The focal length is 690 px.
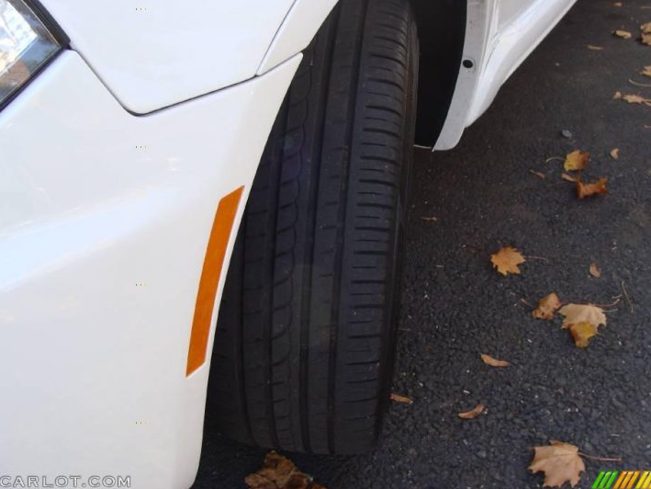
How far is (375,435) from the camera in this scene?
1445 millimetres

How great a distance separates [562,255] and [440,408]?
2.56 feet

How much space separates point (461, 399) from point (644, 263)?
86 centimetres

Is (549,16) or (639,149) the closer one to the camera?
(549,16)

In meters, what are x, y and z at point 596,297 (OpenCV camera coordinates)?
(0.81, 0.16, 2.08)

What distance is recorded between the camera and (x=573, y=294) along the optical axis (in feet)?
6.85

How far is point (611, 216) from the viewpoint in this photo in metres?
2.42

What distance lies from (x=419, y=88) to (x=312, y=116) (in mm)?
833

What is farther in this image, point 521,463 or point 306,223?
point 521,463

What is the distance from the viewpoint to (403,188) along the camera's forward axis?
1381mm

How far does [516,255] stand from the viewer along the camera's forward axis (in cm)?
222

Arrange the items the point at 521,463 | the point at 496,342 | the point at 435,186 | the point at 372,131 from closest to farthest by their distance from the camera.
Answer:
the point at 372,131, the point at 521,463, the point at 496,342, the point at 435,186

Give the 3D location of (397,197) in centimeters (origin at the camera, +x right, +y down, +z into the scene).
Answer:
(13, -9, 130)

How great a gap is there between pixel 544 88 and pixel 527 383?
1.87 meters

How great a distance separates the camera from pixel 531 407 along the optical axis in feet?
5.76

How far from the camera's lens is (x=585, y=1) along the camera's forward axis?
4.33 m

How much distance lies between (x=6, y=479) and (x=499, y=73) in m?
1.52

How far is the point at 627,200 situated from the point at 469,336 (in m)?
0.96

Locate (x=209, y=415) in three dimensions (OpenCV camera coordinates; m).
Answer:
(-0.24, 0.35, 1.42)

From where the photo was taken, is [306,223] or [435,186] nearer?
[306,223]

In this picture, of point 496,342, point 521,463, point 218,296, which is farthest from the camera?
point 496,342

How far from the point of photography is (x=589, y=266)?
221 cm

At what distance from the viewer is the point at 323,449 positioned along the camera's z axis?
1.47 m
